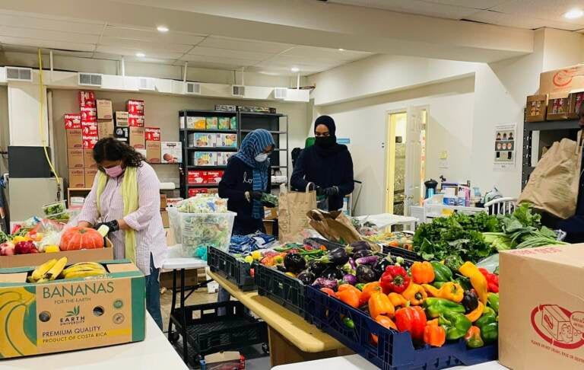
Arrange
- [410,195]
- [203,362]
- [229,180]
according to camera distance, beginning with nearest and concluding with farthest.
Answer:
[203,362] → [229,180] → [410,195]

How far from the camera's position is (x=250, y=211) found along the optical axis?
3.53 m

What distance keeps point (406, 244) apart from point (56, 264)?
183 cm

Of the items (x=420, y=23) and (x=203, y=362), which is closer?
(x=203, y=362)

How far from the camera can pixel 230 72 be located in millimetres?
7559

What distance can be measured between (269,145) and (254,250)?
107 cm

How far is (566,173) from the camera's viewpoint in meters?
2.96

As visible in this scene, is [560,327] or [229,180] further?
[229,180]

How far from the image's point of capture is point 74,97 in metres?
6.67

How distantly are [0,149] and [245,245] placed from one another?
5153 millimetres

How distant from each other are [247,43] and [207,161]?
216 cm

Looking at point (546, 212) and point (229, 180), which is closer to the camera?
point (546, 212)

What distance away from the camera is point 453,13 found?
13.1 feet

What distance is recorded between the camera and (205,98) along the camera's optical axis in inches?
295

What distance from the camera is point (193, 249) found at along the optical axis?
2.72m

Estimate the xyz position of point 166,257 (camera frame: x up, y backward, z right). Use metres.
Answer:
(-0.45, -2.81, -0.77)

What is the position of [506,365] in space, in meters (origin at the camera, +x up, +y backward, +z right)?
(-0.53, -1.34, 0.63)

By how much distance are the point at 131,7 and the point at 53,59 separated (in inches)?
150

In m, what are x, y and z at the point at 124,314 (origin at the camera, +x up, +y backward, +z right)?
(-0.40, -1.42, -0.53)

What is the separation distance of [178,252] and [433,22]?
303 cm

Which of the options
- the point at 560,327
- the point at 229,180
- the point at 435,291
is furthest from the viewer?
the point at 229,180

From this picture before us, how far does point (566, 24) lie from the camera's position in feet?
13.6

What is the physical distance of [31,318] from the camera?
132 centimetres
